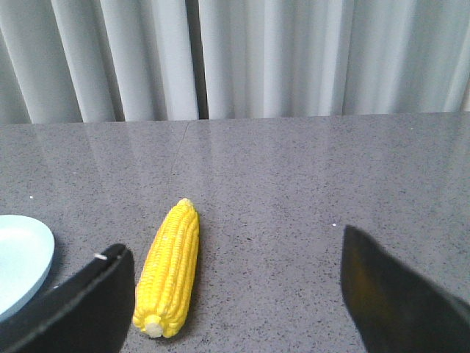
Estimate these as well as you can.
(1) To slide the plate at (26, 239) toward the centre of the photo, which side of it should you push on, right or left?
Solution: left
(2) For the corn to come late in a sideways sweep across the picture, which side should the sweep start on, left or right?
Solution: right
